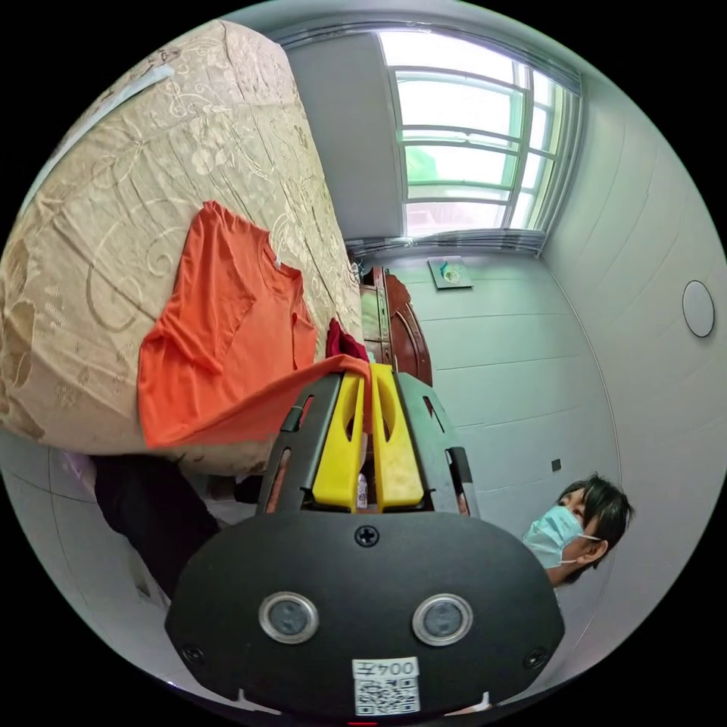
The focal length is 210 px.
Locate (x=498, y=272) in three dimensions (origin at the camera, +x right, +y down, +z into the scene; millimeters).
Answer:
(1889, -1412, 2552)

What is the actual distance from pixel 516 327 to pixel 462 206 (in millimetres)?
1794

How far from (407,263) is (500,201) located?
167.1 cm

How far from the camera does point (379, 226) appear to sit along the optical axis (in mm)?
2432

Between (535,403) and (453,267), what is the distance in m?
2.023

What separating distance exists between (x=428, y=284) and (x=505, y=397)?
1.688 meters

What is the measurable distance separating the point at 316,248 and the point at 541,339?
2650 millimetres

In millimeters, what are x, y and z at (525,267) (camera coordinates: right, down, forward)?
(2426, -1579, 2532)

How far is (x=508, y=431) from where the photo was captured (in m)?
1.813

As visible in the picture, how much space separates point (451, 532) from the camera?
0.152 feet

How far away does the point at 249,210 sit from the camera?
0.446 meters

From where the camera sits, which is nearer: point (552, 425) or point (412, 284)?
point (552, 425)

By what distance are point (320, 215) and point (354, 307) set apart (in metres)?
0.987

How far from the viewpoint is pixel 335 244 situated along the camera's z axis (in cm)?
153.5

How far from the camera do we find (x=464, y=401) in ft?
6.533

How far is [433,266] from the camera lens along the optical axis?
2679 millimetres

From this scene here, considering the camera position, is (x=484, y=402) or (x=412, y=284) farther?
(x=412, y=284)

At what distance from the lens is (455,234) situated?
245.1cm

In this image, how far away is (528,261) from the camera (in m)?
2.571

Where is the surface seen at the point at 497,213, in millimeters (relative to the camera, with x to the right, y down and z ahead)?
(1908, -2286, 2271)
